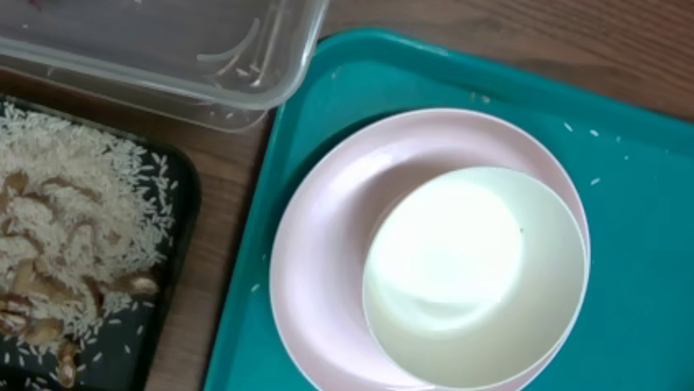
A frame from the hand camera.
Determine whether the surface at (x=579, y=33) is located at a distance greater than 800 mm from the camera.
No
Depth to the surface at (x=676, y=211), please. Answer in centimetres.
35.3 cm
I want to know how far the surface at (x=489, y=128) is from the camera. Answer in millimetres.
306 mm
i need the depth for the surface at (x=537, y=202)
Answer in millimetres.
301 mm
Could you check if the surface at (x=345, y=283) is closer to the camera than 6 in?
No
